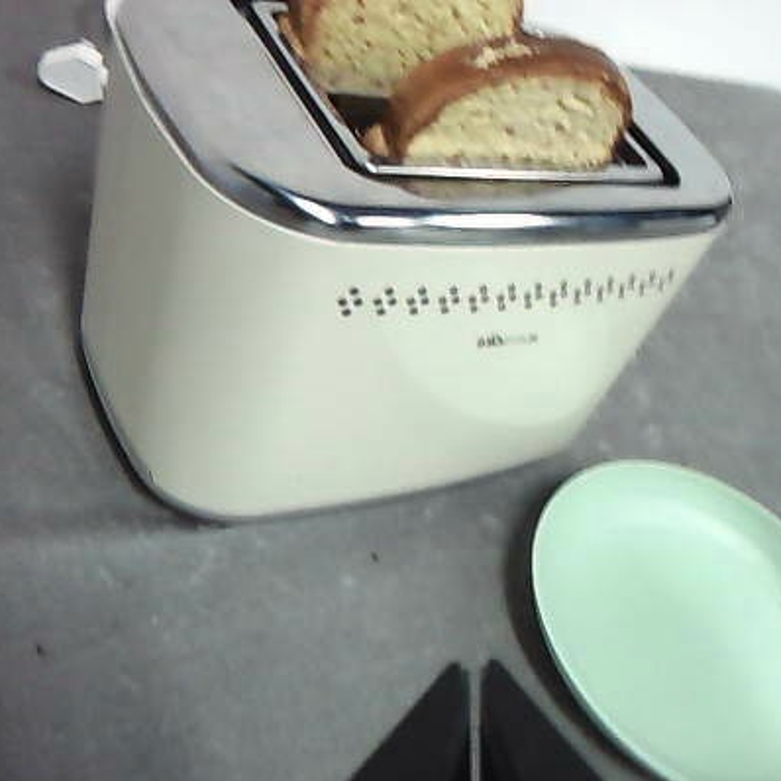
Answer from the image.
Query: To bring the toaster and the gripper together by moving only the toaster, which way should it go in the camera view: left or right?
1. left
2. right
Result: 2
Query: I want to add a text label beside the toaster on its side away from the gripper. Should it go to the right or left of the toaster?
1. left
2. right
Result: 1
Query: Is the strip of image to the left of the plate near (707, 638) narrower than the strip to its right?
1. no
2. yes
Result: 1
